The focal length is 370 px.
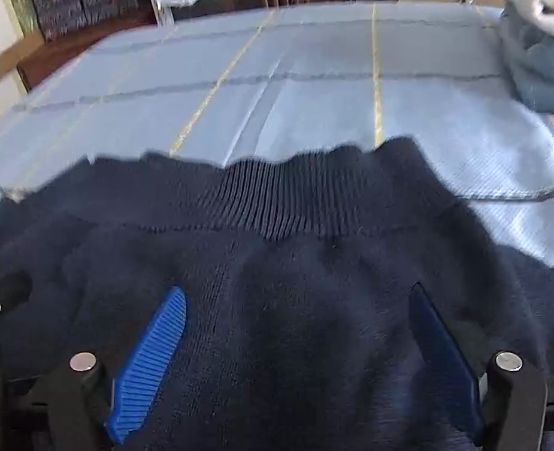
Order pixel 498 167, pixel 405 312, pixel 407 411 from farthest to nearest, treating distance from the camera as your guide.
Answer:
pixel 498 167 > pixel 405 312 > pixel 407 411

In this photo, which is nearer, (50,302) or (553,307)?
(553,307)

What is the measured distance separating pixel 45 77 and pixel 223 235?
137.5 cm

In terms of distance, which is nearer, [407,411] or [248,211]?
[407,411]

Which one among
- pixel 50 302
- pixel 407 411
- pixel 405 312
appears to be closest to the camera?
pixel 407 411

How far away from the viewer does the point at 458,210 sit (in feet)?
0.546

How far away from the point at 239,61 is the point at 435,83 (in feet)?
0.713

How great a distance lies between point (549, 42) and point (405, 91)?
137 mm

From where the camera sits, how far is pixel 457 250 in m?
0.158

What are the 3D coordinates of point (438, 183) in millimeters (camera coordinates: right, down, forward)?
(82, -21, 175)

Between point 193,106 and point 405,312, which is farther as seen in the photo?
point 193,106

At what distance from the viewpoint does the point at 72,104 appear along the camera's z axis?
0.399 metres

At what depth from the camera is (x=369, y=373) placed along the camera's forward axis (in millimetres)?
127

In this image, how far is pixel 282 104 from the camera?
302mm

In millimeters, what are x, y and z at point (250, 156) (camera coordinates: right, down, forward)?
(-19, -48, 256)

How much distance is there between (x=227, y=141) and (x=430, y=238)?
0.171 meters

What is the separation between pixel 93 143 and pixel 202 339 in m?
0.255

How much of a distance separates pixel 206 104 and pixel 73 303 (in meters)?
0.222

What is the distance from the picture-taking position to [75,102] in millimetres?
400

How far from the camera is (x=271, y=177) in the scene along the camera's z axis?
0.675ft

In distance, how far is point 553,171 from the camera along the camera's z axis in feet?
0.644

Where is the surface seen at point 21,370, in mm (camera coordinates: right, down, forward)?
(-127, 75, 141)

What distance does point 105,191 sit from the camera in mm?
231
